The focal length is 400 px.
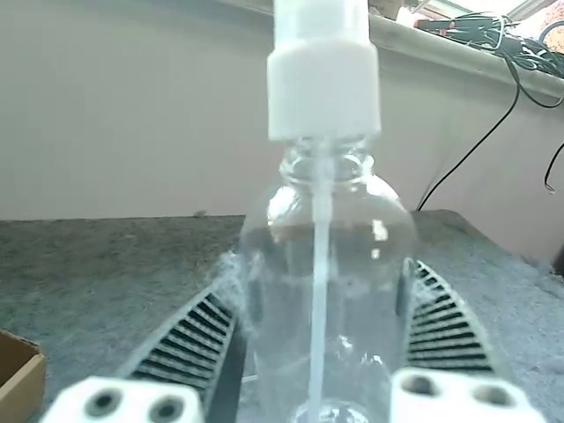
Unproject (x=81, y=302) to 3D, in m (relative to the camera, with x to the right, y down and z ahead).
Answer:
(-0.165, 0.077, 0.330)

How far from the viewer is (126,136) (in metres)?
0.412

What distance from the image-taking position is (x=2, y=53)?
1.094 feet

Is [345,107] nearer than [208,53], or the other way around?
[345,107]

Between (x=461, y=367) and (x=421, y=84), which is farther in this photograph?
(x=421, y=84)

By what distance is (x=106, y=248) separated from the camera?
0.401 m

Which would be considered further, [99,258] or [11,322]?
[99,258]

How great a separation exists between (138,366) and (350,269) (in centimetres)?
5.4

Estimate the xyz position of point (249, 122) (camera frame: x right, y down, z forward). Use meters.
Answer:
(-0.037, -0.103, 0.468)

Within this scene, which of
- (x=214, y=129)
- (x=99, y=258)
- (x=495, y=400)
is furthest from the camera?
(x=214, y=129)

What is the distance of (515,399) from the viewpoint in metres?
0.073

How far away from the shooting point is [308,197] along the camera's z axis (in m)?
0.099

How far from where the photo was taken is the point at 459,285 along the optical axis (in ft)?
1.628

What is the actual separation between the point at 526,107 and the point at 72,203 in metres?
0.690

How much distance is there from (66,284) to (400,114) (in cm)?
46.2

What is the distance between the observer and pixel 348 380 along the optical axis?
10.3 centimetres

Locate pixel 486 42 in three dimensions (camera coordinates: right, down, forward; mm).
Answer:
(297, -242, 577)

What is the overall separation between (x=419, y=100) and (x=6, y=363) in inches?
21.56

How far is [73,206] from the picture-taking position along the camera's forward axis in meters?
0.422

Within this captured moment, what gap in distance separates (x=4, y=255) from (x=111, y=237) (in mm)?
93

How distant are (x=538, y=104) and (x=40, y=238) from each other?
75.7 cm

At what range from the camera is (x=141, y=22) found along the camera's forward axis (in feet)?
1.213

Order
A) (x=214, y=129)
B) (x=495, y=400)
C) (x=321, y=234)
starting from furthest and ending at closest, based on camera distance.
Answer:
(x=214, y=129), (x=321, y=234), (x=495, y=400)
